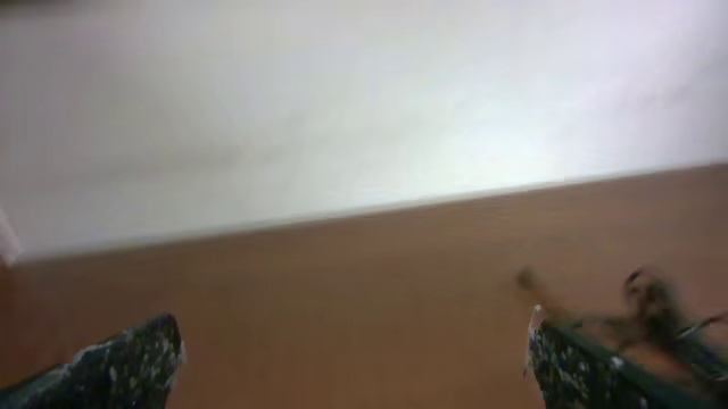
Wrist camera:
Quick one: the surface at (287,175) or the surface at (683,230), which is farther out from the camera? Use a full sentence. Of the surface at (683,230) and the surface at (287,175), the camera is farther from the surface at (287,175).
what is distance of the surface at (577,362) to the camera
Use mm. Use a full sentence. The surface at (577,362) has a depth from the camera of 79 mm.
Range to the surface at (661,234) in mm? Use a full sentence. From where the picture was taken, the surface at (661,234) is about 465 mm away.
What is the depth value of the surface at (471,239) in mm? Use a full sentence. In camera coordinates, the surface at (471,239) has a depth of 506 mm.
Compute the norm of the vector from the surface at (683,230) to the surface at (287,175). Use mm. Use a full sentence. The distance from the surface at (683,230) to the surface at (287,175) is 566 mm.
